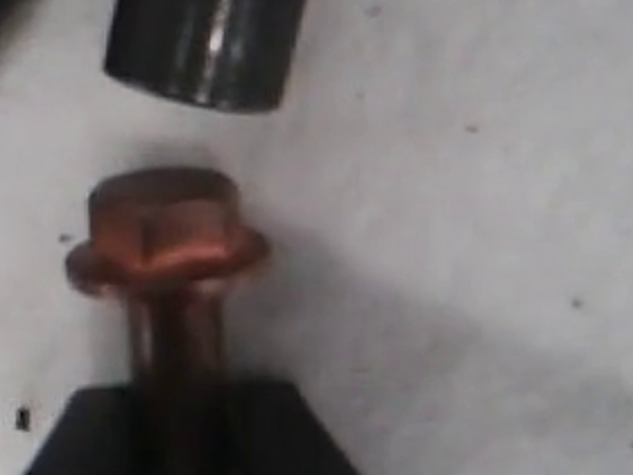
Estimate, in the real 3D scene, the distance from the spot at pixel column 134, row 111 to the spot at pixel column 224, row 286. Give it in meters. Number only.

0.025

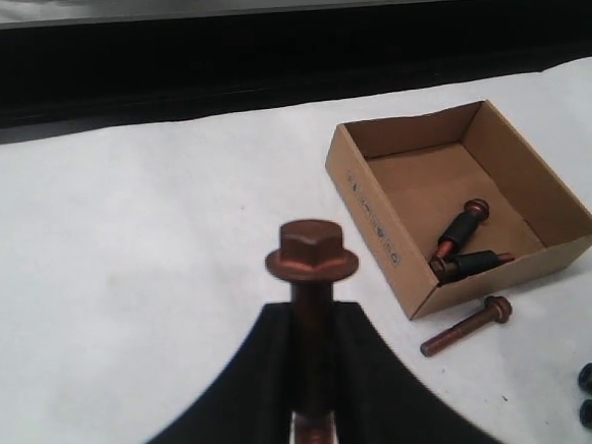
Estimate, in the real 3D scene, the distance from the spot at pixel column 270, row 73 to the spot at pixel column 330, row 120. Give it in meters. Number only.

0.091

